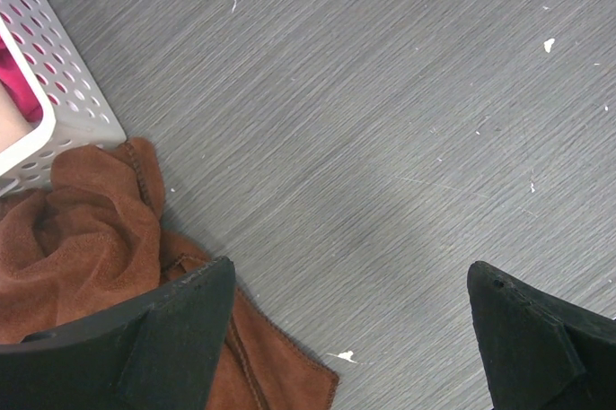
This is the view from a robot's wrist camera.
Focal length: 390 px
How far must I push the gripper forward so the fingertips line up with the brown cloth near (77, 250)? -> Around 5.7 cm.
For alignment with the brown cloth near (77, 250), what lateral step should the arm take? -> Left 17.3 cm.
